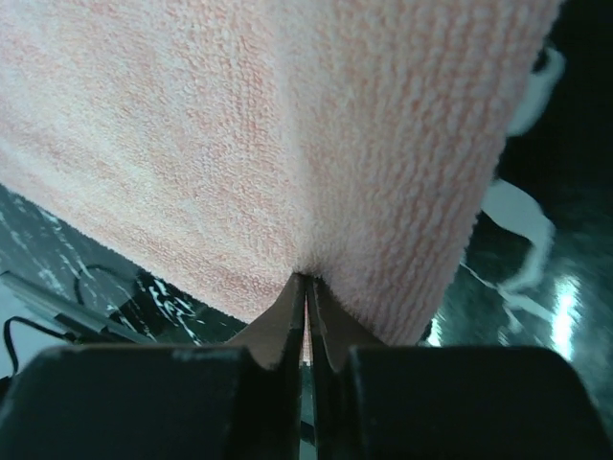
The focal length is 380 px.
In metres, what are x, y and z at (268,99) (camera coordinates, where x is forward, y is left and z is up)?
(0.109, 0.012, 0.039)

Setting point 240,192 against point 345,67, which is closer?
point 345,67

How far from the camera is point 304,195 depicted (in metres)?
0.122

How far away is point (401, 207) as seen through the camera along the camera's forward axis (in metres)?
0.104

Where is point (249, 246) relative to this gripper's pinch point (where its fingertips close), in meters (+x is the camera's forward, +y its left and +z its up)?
(0.003, 0.023, 0.014)

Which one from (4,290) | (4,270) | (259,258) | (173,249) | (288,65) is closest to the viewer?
(288,65)

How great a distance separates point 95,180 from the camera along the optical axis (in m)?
0.194

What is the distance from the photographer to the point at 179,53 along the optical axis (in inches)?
4.66

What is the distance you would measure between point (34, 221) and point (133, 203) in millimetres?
211

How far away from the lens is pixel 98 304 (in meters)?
0.380

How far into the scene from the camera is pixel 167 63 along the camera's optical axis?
0.406 feet

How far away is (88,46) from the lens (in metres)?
0.142

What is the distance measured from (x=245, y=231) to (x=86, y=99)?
9.3cm

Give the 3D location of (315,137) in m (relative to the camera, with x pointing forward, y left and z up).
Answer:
(0.107, -0.001, 0.027)

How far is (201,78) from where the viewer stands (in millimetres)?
119

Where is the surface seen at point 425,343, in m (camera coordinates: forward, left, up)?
(0.141, -0.044, -0.041)

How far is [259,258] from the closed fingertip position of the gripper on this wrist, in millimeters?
22

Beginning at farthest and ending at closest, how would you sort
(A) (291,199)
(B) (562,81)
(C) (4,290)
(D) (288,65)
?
(C) (4,290)
(A) (291,199)
(D) (288,65)
(B) (562,81)

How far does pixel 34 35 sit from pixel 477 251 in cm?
19.2

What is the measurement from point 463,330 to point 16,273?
2.021 feet

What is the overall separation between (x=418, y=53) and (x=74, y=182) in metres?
0.201

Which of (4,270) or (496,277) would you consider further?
(4,270)

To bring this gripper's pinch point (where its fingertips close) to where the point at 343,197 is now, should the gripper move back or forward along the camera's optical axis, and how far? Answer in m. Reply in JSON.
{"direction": "back", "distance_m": 0.037}

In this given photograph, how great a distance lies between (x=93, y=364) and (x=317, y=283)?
9.9 cm

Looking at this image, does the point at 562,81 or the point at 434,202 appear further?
the point at 434,202

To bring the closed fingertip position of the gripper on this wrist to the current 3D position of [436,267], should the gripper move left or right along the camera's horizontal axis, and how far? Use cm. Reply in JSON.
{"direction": "right", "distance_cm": 4.0}

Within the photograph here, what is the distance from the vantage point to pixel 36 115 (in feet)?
0.621
